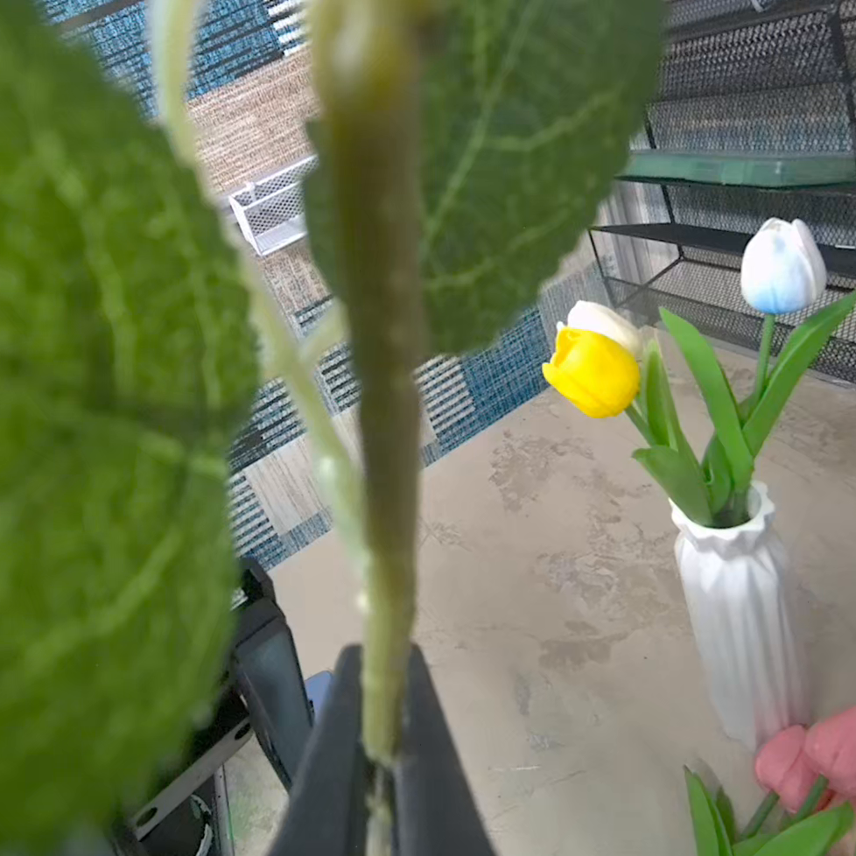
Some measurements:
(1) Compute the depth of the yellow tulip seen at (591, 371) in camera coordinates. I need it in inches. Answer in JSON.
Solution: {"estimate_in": 10.6}
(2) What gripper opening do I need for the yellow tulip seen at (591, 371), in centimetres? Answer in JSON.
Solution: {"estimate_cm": 4.1}
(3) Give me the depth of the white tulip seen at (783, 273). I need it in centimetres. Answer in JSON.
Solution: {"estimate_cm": 28.9}
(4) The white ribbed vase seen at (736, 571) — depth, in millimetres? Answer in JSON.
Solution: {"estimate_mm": 330}
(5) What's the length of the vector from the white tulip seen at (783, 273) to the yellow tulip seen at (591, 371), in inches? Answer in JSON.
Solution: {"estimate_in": 4.4}
